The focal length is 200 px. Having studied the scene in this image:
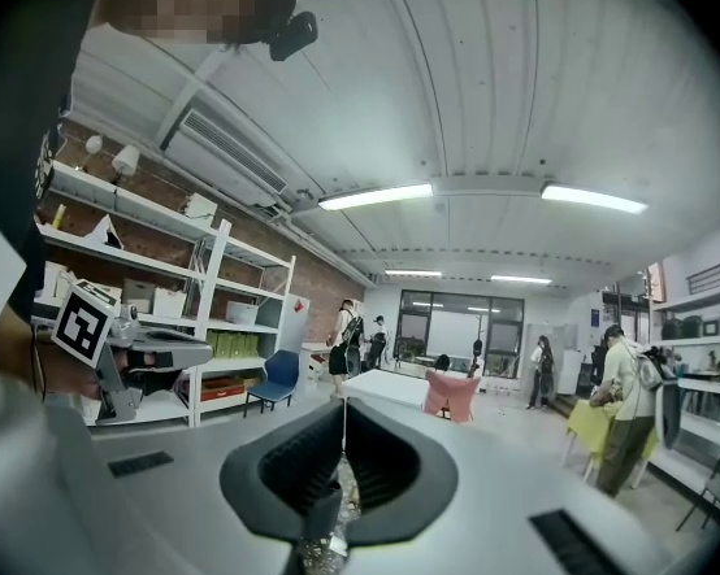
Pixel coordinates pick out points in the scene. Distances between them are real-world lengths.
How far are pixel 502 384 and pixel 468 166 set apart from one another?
16.025 feet

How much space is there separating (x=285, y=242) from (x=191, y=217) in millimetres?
1808

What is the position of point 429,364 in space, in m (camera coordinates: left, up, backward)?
(-1.866, -2.002, -4.859)

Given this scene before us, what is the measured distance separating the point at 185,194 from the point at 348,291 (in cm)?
403.9

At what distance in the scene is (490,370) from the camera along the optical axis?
4.277 metres

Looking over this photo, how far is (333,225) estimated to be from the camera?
3330 millimetres

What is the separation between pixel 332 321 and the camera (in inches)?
175.79

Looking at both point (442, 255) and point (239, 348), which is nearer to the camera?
point (239, 348)

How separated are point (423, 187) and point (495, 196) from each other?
107.9 cm

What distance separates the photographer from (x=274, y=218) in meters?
2.461

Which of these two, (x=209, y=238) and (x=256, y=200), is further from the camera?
(x=256, y=200)

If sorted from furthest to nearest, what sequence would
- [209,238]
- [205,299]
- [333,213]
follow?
[333,213], [209,238], [205,299]

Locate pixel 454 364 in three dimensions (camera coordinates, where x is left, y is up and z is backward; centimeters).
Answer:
(-250.8, -197.5, -471.7)

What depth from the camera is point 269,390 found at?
1.696 m

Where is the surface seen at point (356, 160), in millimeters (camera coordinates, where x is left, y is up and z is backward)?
(18, 1319, -1866)

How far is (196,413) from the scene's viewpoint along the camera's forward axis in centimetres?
125.9

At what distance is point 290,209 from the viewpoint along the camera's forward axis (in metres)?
2.600

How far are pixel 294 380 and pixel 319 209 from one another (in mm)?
2127

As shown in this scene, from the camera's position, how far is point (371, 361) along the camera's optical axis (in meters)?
3.591

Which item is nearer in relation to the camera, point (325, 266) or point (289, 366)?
point (289, 366)

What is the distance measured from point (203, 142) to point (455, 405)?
3.708 meters

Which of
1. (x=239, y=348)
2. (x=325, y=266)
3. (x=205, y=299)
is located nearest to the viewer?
(x=205, y=299)

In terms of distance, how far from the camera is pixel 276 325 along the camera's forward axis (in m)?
2.306
